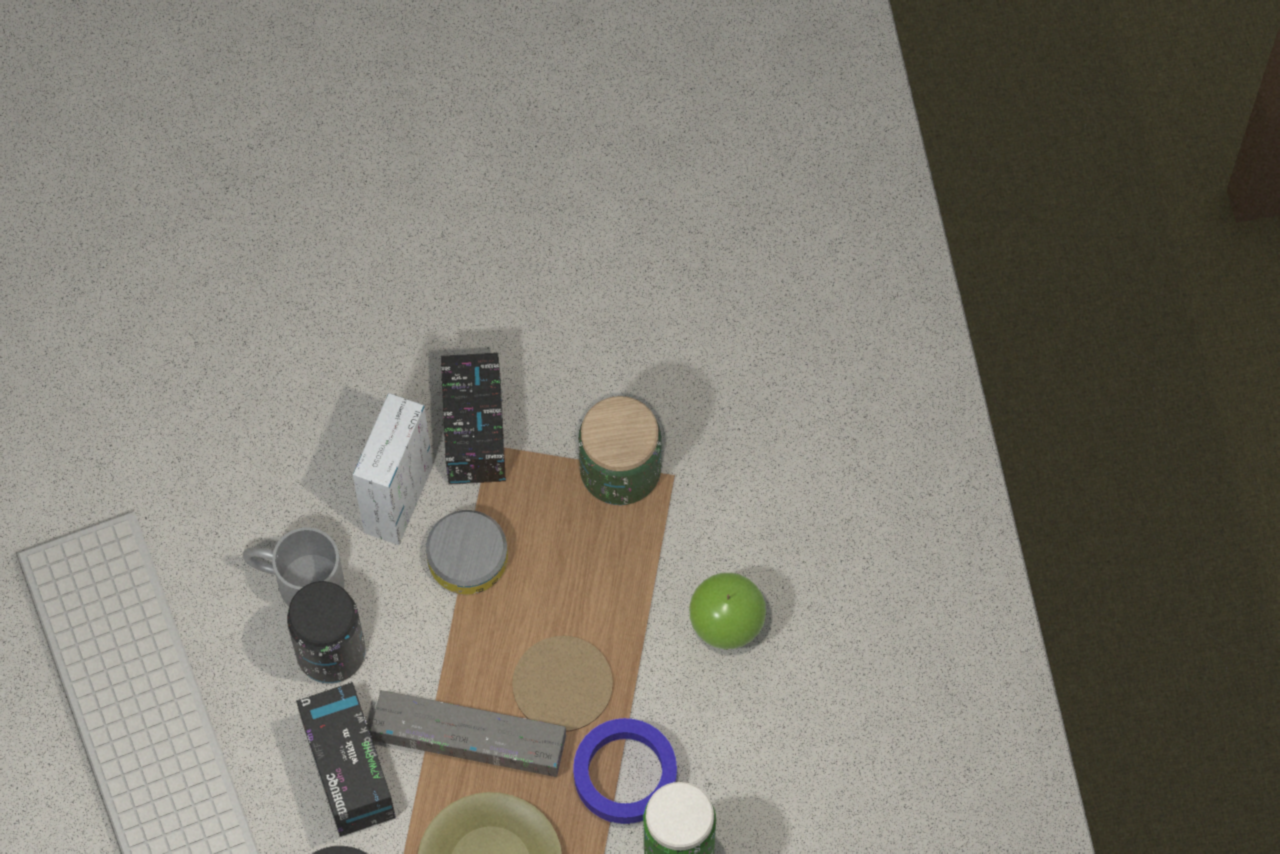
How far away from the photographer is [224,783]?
379.1 centimetres

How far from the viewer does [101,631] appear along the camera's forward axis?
12.635 ft

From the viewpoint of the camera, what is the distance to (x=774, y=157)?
408.0 centimetres

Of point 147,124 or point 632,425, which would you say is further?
point 147,124

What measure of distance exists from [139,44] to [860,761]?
1.149 metres

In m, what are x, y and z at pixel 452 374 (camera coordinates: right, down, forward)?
(-0.198, -0.055, 3.902)

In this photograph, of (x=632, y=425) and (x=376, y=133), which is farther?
(x=376, y=133)

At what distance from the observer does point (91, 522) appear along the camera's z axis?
12.849ft

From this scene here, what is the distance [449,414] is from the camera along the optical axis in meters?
3.885

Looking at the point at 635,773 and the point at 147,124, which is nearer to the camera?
the point at 635,773

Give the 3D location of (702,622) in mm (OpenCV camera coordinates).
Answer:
(64, 201, 3810)

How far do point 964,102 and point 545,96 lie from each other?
1031mm

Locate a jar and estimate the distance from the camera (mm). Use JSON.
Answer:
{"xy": [326, 632], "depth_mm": 3735}

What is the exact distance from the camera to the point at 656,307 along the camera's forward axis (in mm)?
4011

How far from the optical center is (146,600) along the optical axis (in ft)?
12.685

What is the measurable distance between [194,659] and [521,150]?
680 millimetres

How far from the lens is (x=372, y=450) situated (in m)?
3.766

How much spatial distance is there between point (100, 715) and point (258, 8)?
84.7 cm
